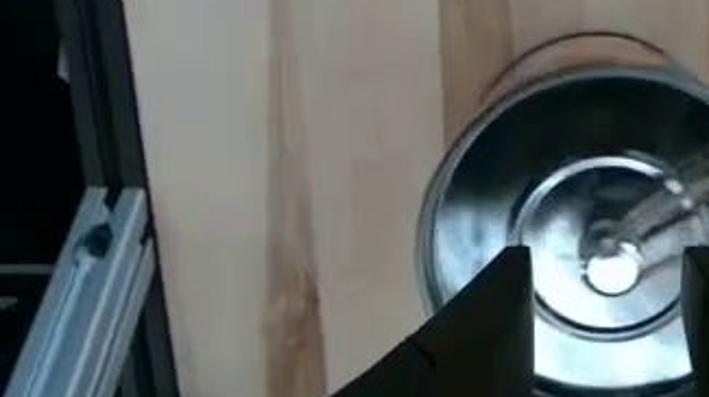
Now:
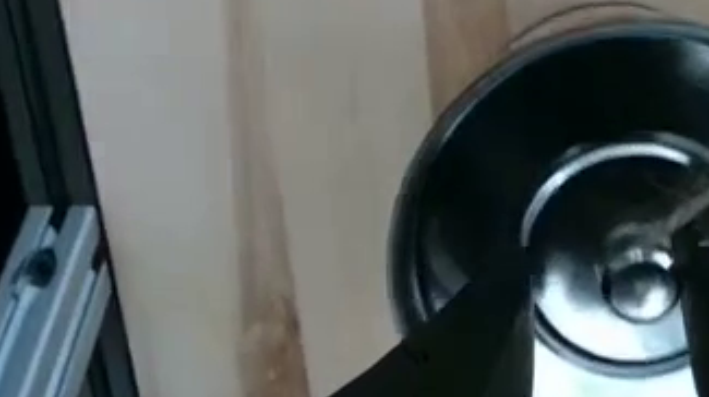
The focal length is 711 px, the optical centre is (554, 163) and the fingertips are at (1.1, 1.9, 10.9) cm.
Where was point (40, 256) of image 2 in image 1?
[97, 231]
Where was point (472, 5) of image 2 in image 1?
[482, 29]
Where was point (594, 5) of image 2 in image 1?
[586, 34]
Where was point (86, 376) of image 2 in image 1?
[132, 339]
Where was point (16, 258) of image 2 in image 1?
[76, 232]
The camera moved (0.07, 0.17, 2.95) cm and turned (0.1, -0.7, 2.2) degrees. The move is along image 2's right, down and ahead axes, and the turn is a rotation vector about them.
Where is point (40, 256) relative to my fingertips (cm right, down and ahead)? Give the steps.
Same point in image 1: (97, 231)
Lens distortion: small
With the camera's turn undone = (97, 231) rotated by (-0.1, 0.7, -2.2) degrees = (112, 249)
Parallax in x = 112 - 40 = 72 px
Pixels from centre = 112 - 554 = -442 px
Depth = (focal length * move right - pixels from centre * move ahead) / parallax = (711 * 0.07 - (-442) * 2.95) / 72 = (49.77 - (-1303.9)) / 72 = 1353.67 / 72 = 18.8 cm
Right of the camera ~ -13.8 cm
Down from the camera ~ 2.5 cm
Offset = (right, down, depth) - fingertips = (-13.8, 2.5, 18.8) - (1.1, 1.9, 10.9) = (-14.9, 0.6, 7.9) cm
Would the fingertips close on that exact spot? no
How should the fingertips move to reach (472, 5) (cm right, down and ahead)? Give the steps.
Same point in image 1: (482, 29)
Lens distortion: small
With the camera's turn undone = (482, 29) rotated by (-0.1, 0.7, -2.2) degrees = (486, 33)
Parallax in y = 33 - 5 = 28 px
Pixels from centre = 33 - 163 = -130 px
Depth = (focal length * move down - pixels from centre * move ahead) / parallax = (711 * 0.17 - (-130) * 2.95) / 28 = (120.87 - (-383.5)) / 28 = 504.37 / 28 = 18.0 cm
Right of the camera = (x - centre x) * depth / focal length = (472 - 554) * 18.0 / 711 = -2.1 cm
Down from the camera = (y - centre y) * depth / focal length = (5 - 163) * 18.0 / 711 = -4.0 cm
Offset = (right, down, depth) - fingertips = (-2.1, -4.0, 18.0) - (1.1, 1.9, 10.9) = (-3.2, -5.9, 7.1) cm
Would the fingertips close on that exact spot? no
